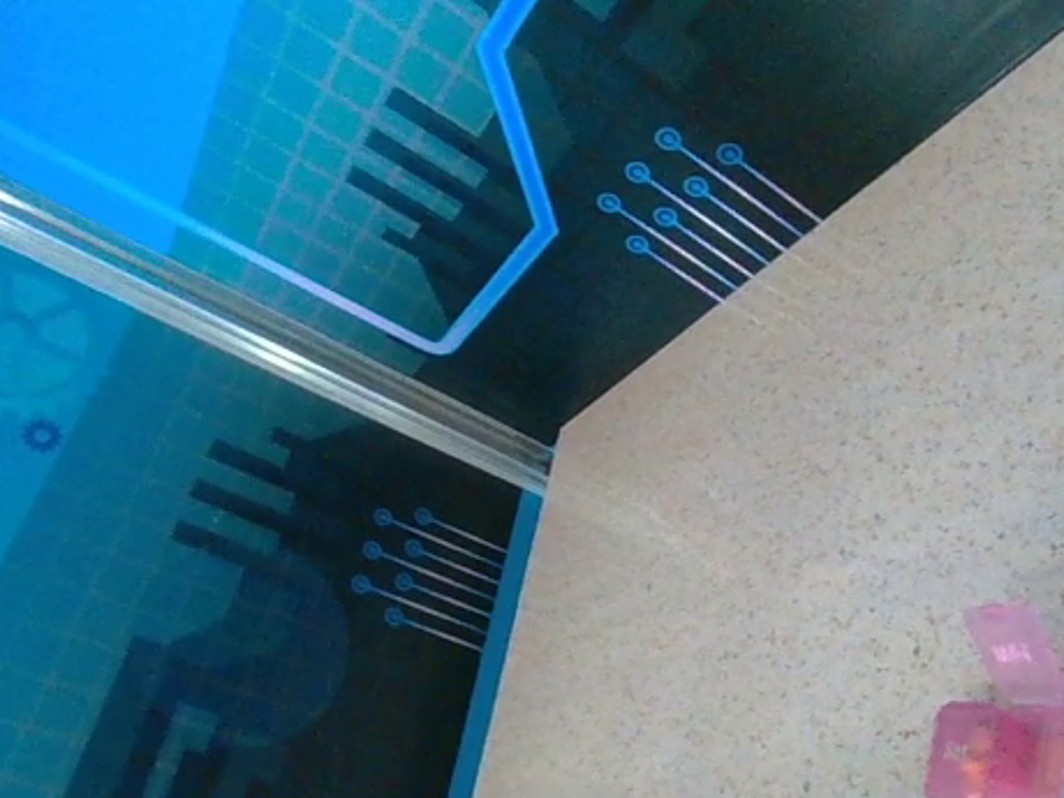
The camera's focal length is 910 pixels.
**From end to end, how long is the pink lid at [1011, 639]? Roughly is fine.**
0.04 m

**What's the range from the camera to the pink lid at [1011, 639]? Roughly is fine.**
0.32 m

